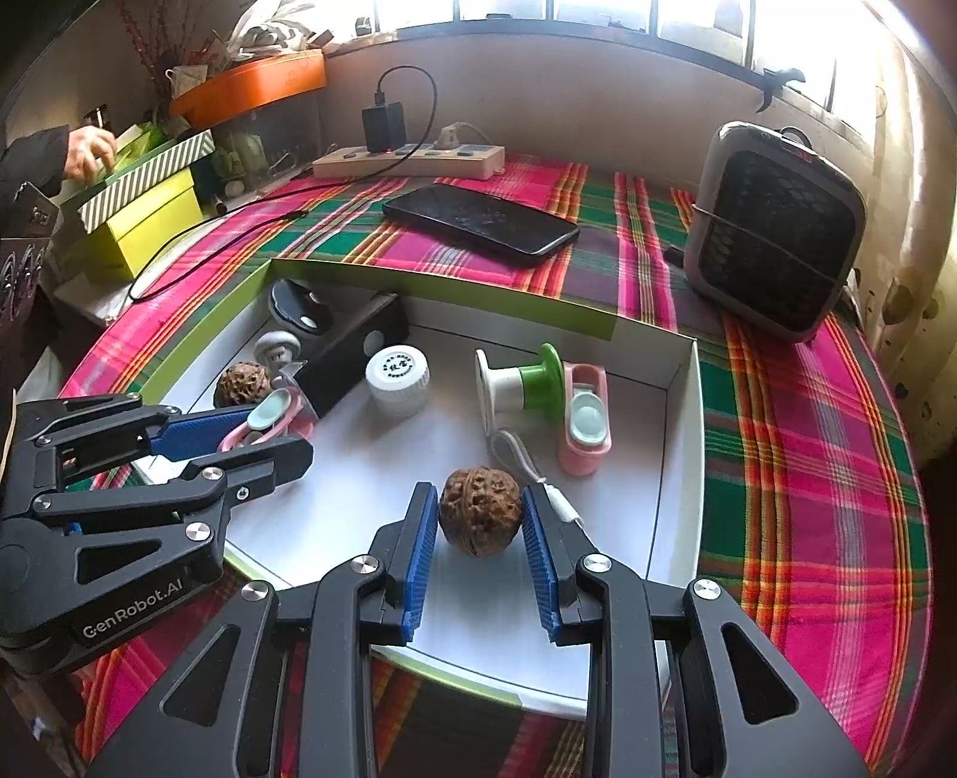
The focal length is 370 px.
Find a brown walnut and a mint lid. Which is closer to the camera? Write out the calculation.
Brown walnut: at (478, 511), depth ~ 10.6 cm
Mint lid: at (269, 419), depth ~ 13.3 cm
Compare the depths: 10.6 < 13.3
Closer to the camera: brown walnut
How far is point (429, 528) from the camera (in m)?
0.101
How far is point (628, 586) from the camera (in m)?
0.069
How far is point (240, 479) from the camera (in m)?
0.102
